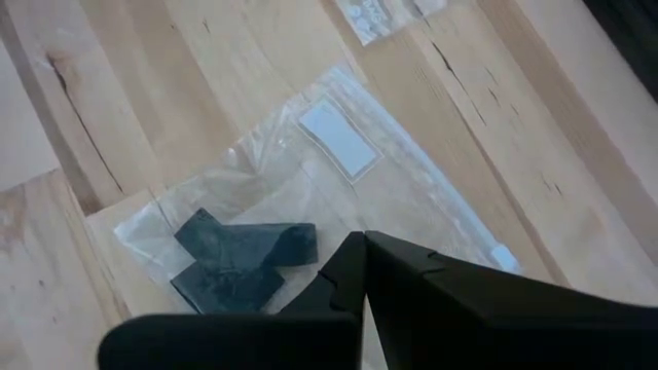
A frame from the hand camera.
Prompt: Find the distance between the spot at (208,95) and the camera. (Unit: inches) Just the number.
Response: 7.5

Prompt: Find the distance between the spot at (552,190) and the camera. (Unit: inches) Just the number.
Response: 8.2

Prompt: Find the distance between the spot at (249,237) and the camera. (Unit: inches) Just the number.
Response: 7.0

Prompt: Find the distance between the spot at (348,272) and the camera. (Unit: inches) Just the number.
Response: 3.0

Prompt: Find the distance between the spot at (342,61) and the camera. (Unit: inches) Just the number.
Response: 8.2

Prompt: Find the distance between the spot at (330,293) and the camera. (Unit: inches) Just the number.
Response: 2.6

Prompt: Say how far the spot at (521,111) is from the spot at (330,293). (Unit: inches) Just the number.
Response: 8.3

